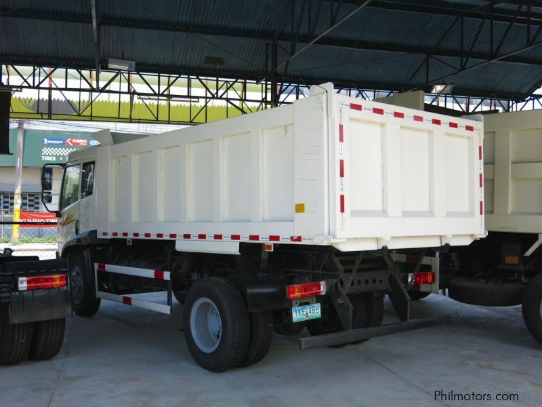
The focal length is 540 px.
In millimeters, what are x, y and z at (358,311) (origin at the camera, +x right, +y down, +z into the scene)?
(1108, 1366, 6820)

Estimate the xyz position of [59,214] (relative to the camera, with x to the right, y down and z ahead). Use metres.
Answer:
(-3.87, 0.19, 9.83)

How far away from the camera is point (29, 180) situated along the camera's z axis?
37.2 m

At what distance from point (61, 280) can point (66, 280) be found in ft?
0.26

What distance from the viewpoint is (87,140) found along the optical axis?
37906 millimetres

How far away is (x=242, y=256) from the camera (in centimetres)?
598

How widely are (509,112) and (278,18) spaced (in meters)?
8.02

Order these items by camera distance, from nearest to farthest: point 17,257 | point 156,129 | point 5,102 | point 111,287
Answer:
point 17,257, point 111,287, point 5,102, point 156,129

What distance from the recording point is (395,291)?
632 centimetres

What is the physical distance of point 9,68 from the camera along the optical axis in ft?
73.6

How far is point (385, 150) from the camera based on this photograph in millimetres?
5391

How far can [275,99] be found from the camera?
15391 millimetres

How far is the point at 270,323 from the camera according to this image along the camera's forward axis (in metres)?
5.82

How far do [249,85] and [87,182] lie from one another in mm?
15387

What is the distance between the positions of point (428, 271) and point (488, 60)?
34.7 feet

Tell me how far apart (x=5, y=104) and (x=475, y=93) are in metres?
16.6

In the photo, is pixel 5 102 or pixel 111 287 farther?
pixel 5 102

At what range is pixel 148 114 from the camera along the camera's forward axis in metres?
23.9

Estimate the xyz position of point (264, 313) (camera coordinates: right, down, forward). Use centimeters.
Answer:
(-7, 118, 579)

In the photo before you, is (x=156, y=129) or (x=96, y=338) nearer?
(x=96, y=338)

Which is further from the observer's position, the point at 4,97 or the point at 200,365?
the point at 4,97

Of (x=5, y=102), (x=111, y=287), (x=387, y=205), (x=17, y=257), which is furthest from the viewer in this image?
(x=5, y=102)

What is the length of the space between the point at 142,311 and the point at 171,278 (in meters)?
3.19
